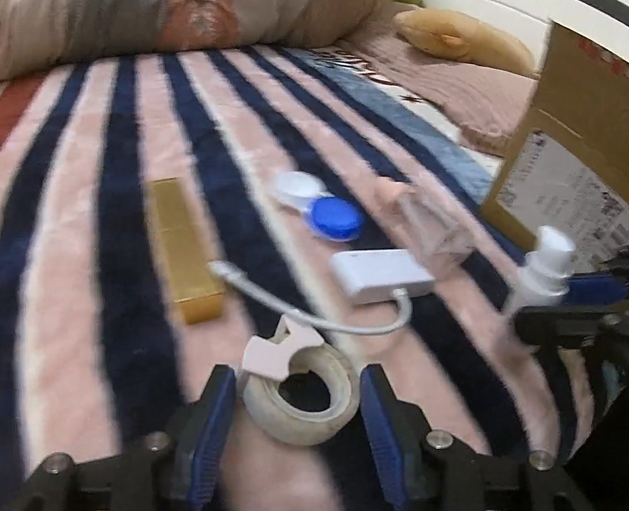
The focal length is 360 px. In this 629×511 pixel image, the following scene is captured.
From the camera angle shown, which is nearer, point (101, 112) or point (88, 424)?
point (88, 424)

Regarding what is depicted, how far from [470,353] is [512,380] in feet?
0.100

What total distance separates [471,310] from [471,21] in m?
0.548

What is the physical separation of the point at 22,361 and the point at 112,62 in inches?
19.42

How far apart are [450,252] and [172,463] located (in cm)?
17.4

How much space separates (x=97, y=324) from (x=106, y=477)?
0.278 feet

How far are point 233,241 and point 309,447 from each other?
11.3 cm

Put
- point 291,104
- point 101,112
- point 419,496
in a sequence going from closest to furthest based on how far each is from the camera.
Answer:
point 419,496 < point 101,112 < point 291,104

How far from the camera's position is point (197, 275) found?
0.146 m

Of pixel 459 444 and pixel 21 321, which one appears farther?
pixel 21 321

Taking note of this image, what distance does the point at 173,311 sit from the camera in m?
0.146

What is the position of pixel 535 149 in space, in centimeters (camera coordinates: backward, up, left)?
(-21.7, 8.1, -16.4)

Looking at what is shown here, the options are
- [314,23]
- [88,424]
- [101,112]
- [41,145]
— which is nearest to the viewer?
[88,424]

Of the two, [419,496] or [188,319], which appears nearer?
[419,496]

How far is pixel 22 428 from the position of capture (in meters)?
0.087

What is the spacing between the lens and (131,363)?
0.122 m

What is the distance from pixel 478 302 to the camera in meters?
0.196

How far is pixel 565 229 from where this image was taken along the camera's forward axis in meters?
0.218

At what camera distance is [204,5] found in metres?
0.444

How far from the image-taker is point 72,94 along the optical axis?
0.312 meters

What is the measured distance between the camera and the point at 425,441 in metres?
0.075

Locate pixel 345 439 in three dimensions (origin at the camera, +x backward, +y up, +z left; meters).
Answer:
(-0.121, -0.070, -0.013)

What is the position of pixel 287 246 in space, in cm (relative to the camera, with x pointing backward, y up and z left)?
(-19.3, 0.5, 1.5)
